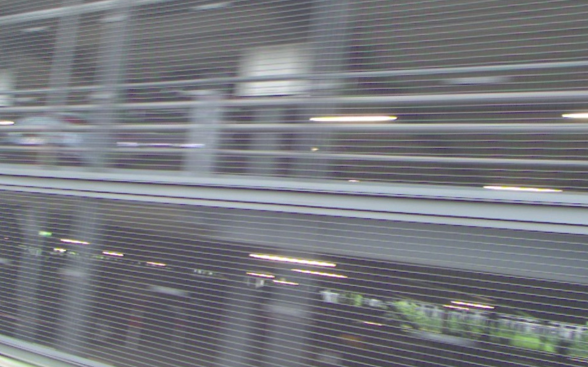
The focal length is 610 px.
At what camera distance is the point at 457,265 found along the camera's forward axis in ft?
14.8

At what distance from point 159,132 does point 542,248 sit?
3.74 m

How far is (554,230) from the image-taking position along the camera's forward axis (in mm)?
4087

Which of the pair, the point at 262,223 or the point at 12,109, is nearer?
the point at 262,223

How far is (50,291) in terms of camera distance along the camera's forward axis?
6.21 metres

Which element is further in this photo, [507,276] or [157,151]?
[157,151]

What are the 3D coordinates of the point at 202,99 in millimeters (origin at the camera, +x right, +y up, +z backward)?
(-841, 729, -5643)

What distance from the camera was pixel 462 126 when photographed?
190 inches

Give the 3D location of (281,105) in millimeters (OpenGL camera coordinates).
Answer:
(-120, 671, -5615)

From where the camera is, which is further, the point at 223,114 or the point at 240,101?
the point at 240,101

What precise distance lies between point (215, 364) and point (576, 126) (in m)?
8.99

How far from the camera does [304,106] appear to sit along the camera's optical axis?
5326mm

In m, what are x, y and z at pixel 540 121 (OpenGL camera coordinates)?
(1.67, 0.40, -4.35)

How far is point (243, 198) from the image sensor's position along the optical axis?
525cm

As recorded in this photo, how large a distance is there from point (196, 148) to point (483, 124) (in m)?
2.52

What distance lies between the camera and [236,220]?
18.8 feet

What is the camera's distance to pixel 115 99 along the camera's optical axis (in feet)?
21.1

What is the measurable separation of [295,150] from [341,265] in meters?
1.02

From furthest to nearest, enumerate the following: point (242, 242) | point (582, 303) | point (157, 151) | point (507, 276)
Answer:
1. point (157, 151)
2. point (242, 242)
3. point (507, 276)
4. point (582, 303)

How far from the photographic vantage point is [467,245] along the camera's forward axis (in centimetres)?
473

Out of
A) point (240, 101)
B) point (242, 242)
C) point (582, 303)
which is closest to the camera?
point (582, 303)

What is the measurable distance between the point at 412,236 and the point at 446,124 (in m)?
0.85

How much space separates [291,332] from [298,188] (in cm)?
114
